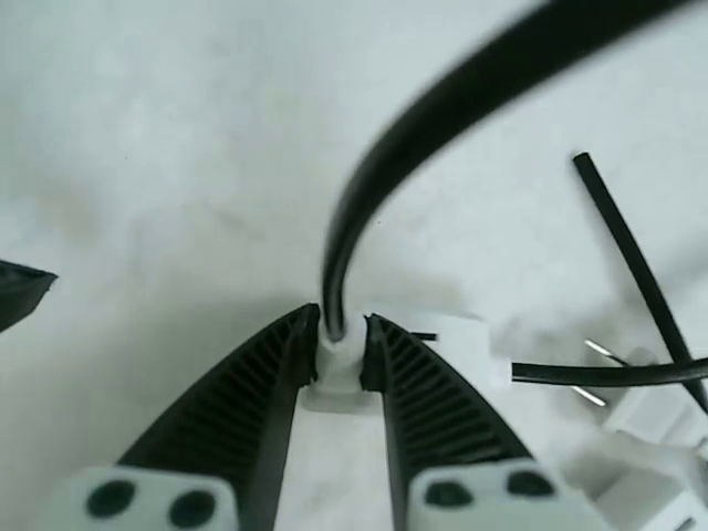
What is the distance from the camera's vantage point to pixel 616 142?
0.496 ft

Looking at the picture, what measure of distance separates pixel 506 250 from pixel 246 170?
7.7cm

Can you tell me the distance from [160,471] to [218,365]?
30 mm

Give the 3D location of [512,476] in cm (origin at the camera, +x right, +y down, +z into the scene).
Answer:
(2.3, 3.2, 7.7)

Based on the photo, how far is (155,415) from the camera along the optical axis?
0.413 feet

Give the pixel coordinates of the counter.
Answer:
(166, 166)

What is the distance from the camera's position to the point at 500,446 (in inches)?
3.37

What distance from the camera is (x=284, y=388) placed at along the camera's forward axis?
0.345 ft

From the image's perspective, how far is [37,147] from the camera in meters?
0.135

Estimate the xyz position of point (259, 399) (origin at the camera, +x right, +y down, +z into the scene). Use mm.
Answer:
(-21, 26, 97)

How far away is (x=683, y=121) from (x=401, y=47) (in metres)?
0.090

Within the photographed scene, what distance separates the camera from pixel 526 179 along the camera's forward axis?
0.146 metres

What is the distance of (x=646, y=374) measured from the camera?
0.443 feet

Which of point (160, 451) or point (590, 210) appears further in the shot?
point (590, 210)

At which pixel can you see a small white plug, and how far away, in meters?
(332,371), 0.123 meters

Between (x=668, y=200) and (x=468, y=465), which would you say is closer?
(x=468, y=465)

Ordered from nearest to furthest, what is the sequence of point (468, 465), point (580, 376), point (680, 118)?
1. point (468, 465)
2. point (580, 376)
3. point (680, 118)

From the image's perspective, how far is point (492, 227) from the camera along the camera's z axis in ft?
0.469

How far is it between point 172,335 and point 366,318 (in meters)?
0.051
